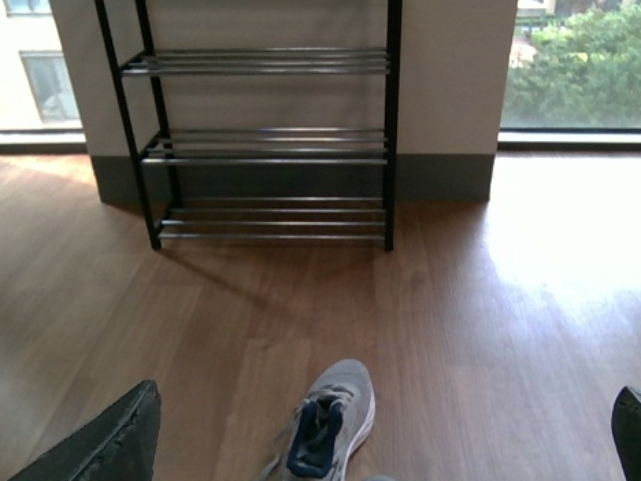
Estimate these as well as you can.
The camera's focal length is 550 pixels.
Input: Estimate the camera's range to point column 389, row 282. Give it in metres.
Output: Around 1.018 metres.
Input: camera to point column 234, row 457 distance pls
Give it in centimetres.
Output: I'd estimate 68.6 centimetres.
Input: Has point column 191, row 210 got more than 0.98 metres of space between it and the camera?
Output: Yes.
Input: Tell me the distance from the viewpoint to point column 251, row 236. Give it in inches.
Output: The camera is 46.2 inches from point column 251, row 236.
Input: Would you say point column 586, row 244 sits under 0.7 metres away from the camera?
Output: No.
